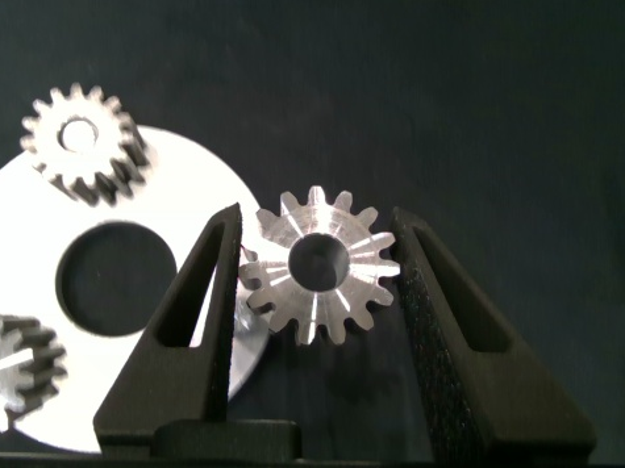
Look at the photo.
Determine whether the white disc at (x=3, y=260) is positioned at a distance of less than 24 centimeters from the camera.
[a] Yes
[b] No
[a] Yes
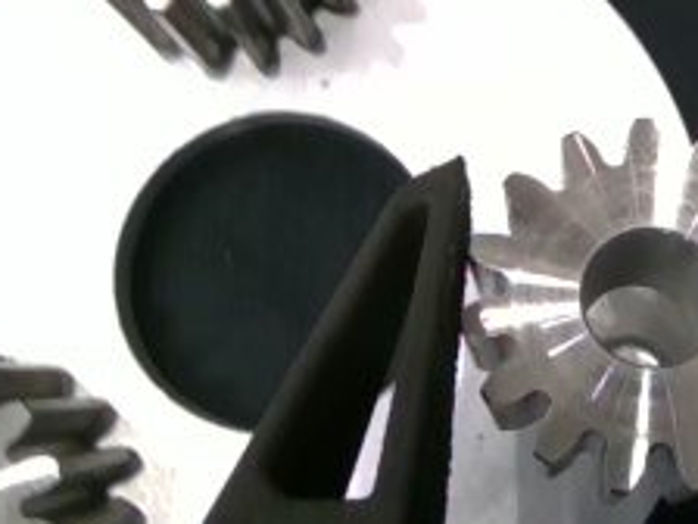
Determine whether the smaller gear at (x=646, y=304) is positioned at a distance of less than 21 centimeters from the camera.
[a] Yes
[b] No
[a] Yes
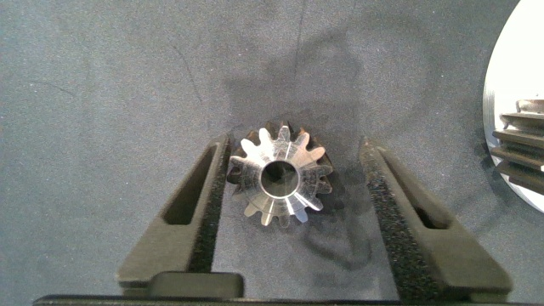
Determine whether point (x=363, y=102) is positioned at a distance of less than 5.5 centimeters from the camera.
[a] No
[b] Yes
[a] No
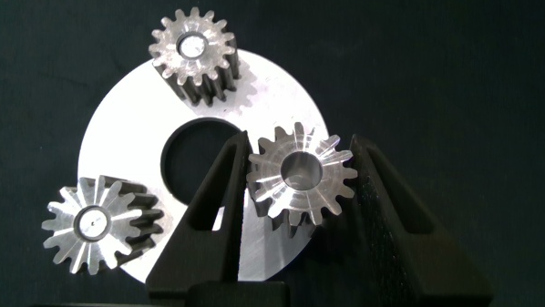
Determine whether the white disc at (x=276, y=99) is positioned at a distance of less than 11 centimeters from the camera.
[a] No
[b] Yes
[a] No
